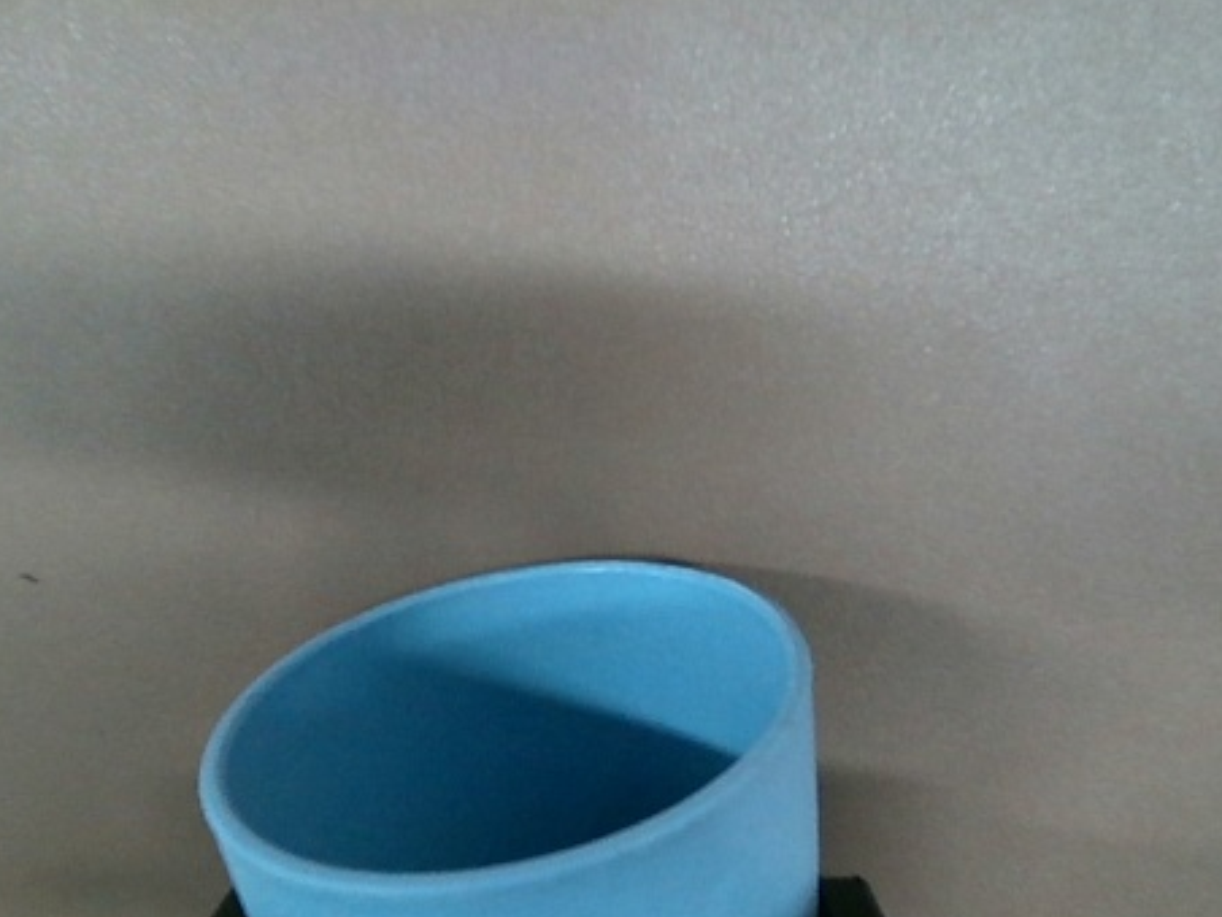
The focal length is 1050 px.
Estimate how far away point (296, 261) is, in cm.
16.0
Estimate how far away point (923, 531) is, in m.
0.161
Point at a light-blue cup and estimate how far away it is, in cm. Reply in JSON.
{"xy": [515, 807], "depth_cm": 17.3}
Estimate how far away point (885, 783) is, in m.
0.171
